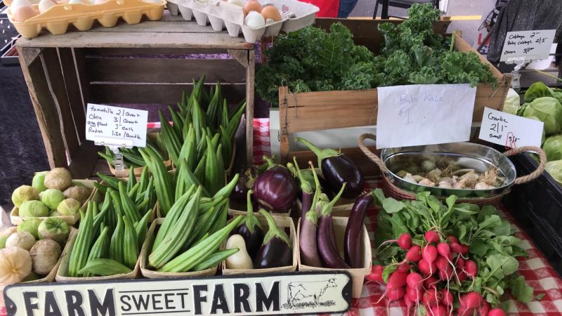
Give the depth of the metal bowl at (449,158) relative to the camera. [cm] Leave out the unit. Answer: 142.9
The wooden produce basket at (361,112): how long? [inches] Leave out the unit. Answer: 19.0
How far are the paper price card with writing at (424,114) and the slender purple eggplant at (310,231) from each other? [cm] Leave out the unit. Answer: 39.3
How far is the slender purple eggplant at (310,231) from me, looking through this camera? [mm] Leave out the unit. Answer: 1207
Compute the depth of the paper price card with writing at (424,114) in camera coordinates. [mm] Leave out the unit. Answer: 1411
